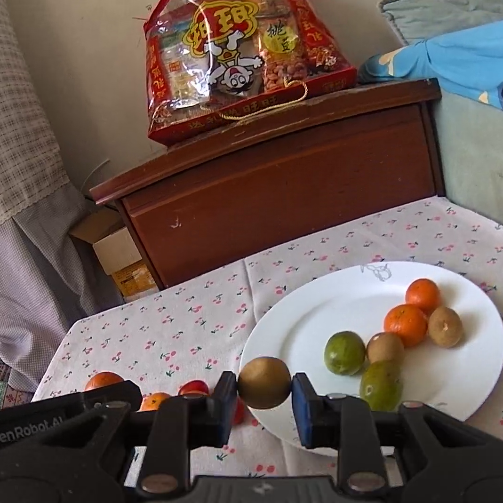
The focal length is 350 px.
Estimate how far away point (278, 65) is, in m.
0.51
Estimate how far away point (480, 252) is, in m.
0.31
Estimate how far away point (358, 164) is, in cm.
42.7
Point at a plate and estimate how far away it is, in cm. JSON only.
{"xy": [478, 367], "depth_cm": 19.3}
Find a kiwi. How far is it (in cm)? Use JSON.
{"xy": [265, 382], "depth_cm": 13.6}
